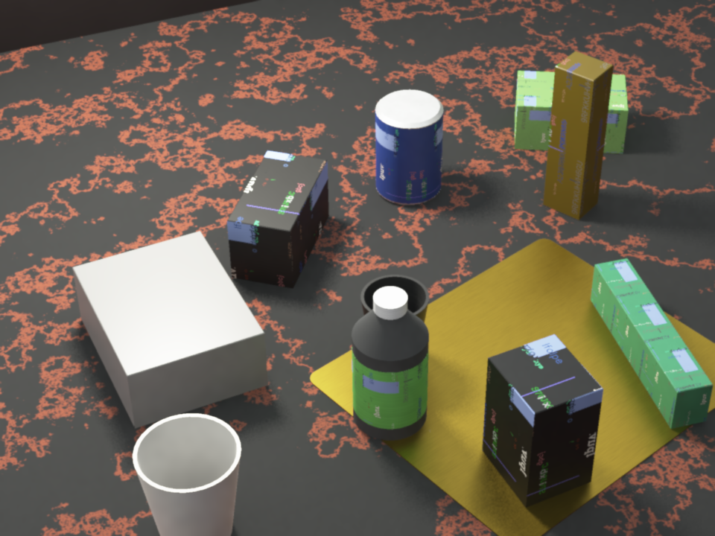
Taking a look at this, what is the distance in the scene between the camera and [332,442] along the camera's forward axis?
4.446ft

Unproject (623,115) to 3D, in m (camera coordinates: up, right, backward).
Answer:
(0.174, 0.304, -1.676)

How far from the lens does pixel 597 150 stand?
1.58 m

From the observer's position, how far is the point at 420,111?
1585 millimetres

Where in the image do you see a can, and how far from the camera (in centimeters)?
[409,147], 158.2 centimeters

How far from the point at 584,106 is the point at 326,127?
36.1 cm

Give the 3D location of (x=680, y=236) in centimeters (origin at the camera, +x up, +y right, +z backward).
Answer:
(3.4, 35.1, -158.8)

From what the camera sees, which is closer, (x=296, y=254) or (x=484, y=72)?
(x=296, y=254)

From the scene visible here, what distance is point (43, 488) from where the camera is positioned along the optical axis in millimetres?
1315

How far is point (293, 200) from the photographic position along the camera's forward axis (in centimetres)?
151.8

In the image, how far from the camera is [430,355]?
4.736ft

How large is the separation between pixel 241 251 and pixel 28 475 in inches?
12.98

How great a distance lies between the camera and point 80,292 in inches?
57.11

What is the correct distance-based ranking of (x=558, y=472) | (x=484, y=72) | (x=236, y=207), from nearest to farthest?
(x=558, y=472)
(x=236, y=207)
(x=484, y=72)

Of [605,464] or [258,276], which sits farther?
[258,276]

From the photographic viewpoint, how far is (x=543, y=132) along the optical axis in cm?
170.1

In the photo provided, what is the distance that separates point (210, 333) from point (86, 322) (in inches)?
6.60

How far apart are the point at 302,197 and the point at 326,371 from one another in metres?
0.20
